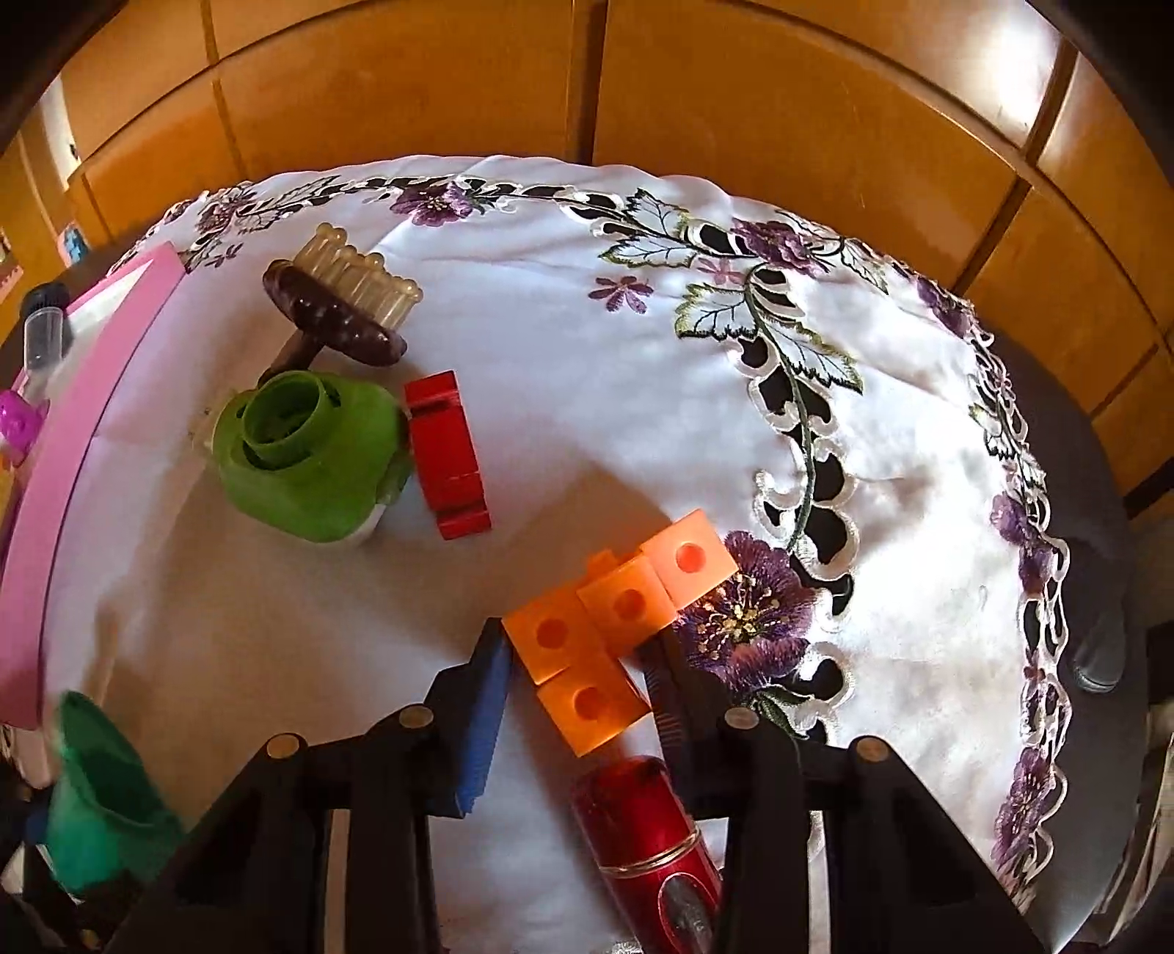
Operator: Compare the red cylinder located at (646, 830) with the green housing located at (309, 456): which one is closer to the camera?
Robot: the red cylinder
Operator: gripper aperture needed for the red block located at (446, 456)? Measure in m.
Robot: 0.016 meters
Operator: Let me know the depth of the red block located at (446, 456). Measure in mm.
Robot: 113 millimeters
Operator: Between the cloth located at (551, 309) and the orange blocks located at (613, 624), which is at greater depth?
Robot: the cloth
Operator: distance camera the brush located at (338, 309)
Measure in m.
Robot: 0.116 meters
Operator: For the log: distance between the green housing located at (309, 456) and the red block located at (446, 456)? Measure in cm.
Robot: 3.8 centimeters
